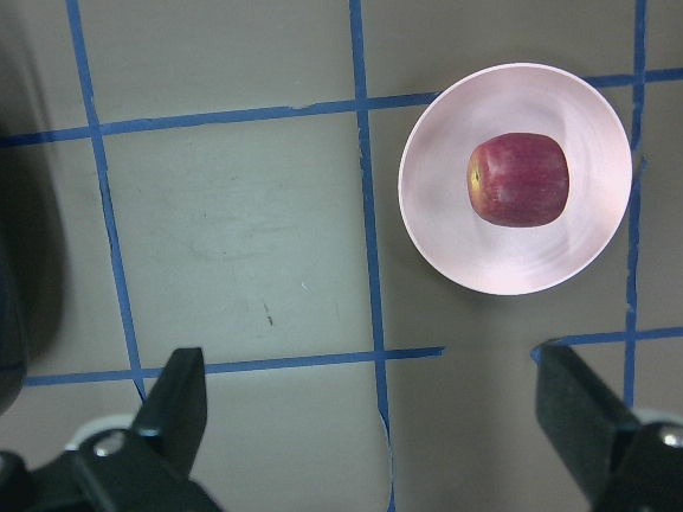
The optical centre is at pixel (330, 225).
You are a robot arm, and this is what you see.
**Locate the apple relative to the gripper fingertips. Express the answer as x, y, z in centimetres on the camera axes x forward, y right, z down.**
(25.6, 12.8, -8.1)

